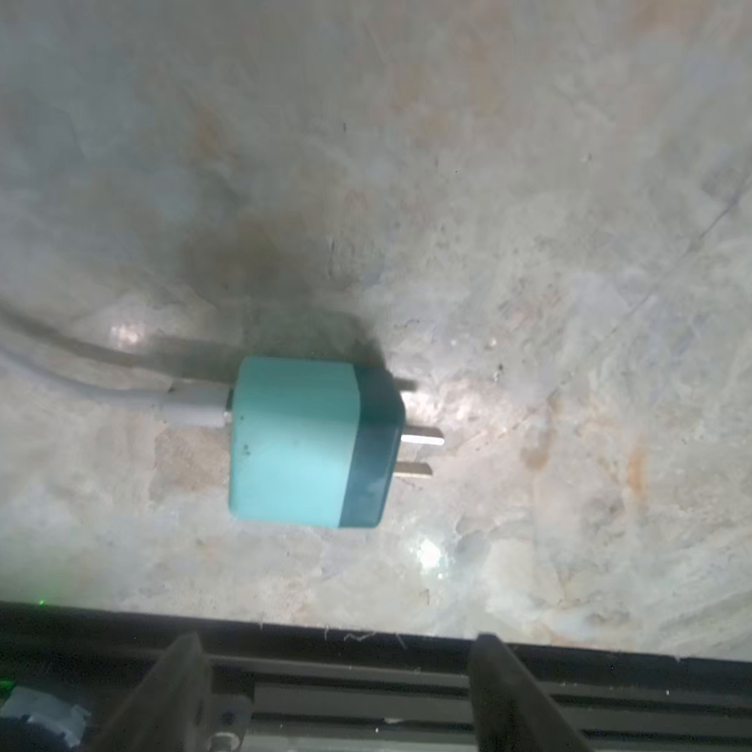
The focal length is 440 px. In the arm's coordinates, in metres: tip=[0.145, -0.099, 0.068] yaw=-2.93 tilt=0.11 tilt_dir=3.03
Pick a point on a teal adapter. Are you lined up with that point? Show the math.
Teal adapter: at (306, 442)
Spot straight below the gripper: (321, 509)
Gap right in the picture ≈ -0.003 m
Gap up in the picture ≈ 0.022 m
Picture right, in the arm's axes = (cos(yaw), sin(yaw)) = (cos(-2.93), sin(-2.93)) = (-0.978, -0.210)
Picture up, in the arm's axes = (-sin(yaw), cos(yaw)) = (0.210, -0.978)
Move = gap right · picture right + gap up · picture up = -0.003 · (-0.978, -0.210) + 0.022 · (0.210, -0.978) = (0.008, -0.021) m
Goal = tip + move = (0.145, -0.099) + (0.008, -0.021) = (0.153, -0.120) m
Length of the move = √(0.008² + (-0.021)²) = 0.022 m
Lined up (within 0.02 m)? 0.022 ≥ 0.02, so no
